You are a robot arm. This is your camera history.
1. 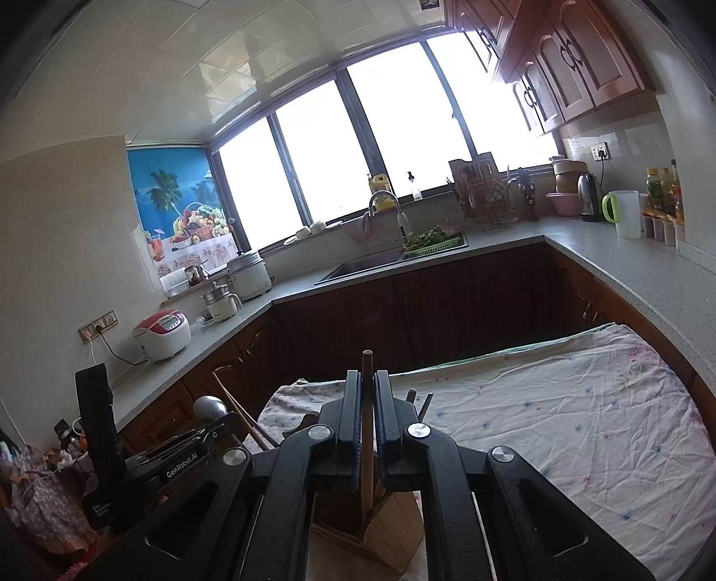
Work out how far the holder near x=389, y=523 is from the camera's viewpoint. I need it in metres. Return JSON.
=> {"value_m": 0.162}
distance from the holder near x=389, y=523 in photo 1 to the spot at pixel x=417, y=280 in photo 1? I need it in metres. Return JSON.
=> {"value_m": 1.106}
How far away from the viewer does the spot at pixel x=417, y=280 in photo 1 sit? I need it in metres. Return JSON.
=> {"value_m": 1.210}
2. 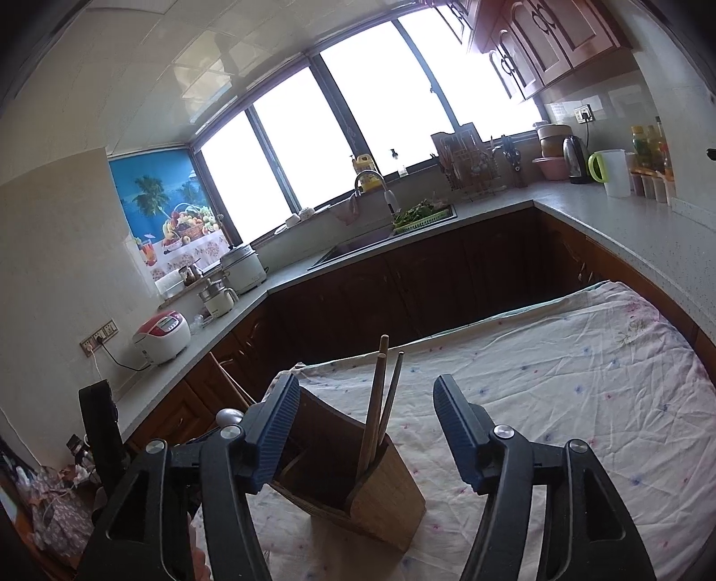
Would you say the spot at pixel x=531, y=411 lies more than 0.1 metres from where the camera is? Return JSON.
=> {"value": true}
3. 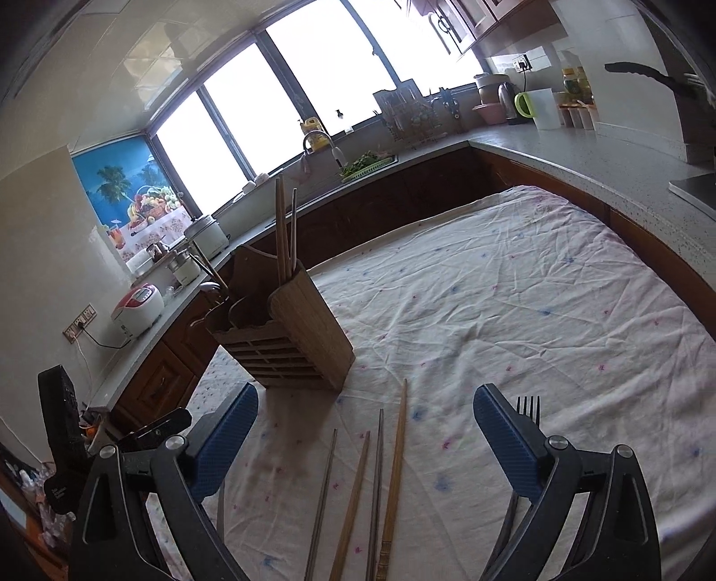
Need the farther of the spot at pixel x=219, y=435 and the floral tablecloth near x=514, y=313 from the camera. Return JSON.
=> {"value": "floral tablecloth near x=514, y=313"}
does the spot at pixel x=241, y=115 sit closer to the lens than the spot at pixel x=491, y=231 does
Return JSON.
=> {"value": false}
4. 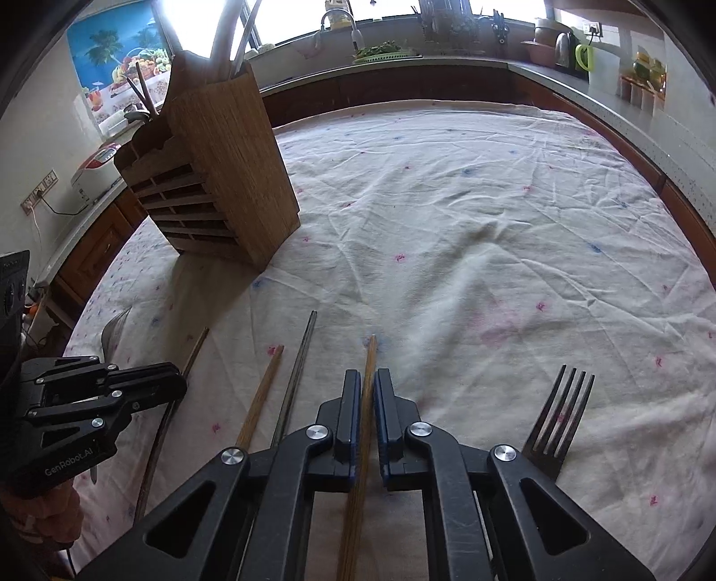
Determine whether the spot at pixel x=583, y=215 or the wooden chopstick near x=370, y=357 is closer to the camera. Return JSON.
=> {"value": "wooden chopstick near x=370, y=357"}
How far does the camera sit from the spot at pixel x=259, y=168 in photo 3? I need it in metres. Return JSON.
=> {"value_m": 1.891}
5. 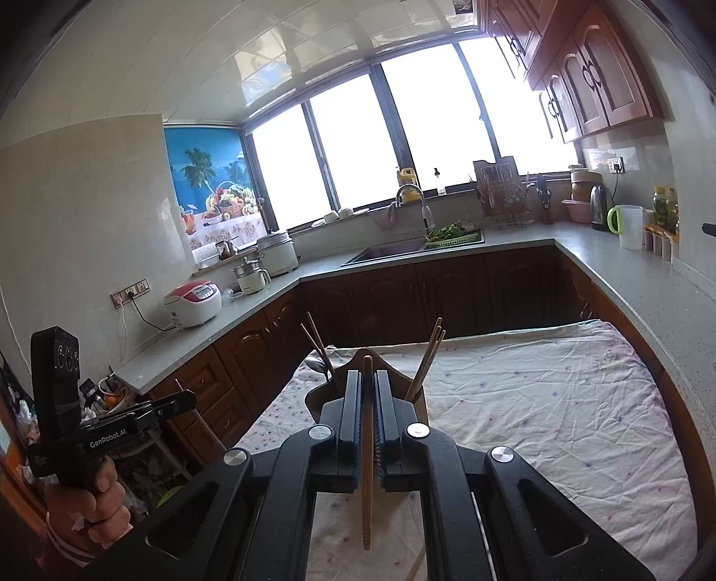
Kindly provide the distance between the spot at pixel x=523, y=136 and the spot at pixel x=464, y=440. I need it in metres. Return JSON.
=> {"value_m": 1.953}
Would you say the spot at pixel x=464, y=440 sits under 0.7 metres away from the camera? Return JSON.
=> {"value": true}
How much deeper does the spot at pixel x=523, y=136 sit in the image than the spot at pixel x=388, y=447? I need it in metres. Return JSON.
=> {"value_m": 1.316}
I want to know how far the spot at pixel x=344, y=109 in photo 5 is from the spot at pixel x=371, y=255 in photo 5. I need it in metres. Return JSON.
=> {"value_m": 1.253}
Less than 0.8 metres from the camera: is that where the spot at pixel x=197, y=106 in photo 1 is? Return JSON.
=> {"value": false}
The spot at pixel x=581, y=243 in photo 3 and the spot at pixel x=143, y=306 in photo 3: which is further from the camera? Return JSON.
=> {"value": "spot at pixel x=143, y=306 in photo 3"}
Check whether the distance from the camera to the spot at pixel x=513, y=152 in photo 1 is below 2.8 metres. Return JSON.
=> {"value": true}
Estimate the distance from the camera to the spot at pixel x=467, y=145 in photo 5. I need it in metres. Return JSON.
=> {"value_m": 1.583}
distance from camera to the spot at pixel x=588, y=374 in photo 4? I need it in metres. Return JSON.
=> {"value_m": 0.101}
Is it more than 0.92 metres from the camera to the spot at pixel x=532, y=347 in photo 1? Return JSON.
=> {"value": false}
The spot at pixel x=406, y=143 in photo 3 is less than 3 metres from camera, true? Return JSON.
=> {"value": true}
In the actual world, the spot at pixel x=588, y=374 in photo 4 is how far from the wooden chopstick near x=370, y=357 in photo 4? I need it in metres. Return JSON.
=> {"value_m": 0.115}
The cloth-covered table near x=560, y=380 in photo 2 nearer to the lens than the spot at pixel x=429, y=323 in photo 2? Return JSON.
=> {"value": true}
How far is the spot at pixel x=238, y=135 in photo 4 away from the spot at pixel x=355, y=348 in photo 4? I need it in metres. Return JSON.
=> {"value_m": 0.147}
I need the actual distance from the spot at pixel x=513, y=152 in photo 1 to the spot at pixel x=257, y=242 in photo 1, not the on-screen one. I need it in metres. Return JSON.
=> {"value_m": 2.163}
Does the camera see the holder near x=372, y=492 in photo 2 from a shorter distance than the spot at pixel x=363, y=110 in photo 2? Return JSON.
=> {"value": true}
